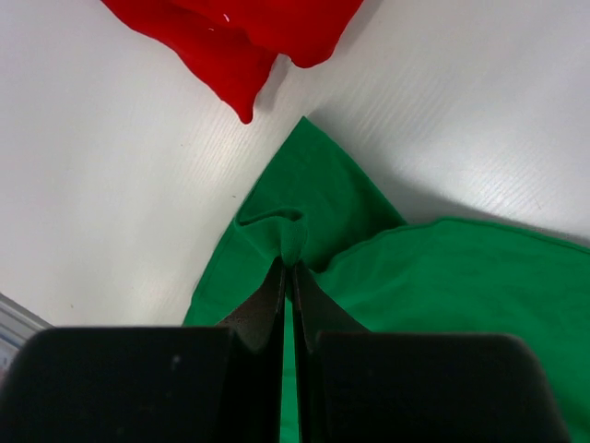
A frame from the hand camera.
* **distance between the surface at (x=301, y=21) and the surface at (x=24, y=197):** 31.1 centimetres
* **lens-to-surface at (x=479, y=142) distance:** 22.2 centimetres
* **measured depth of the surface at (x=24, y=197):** 33.8 centimetres
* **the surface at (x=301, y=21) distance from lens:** 18.7 centimetres
